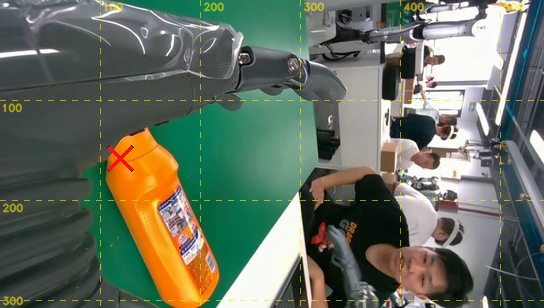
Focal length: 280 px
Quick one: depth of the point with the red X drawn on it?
28.6 centimetres
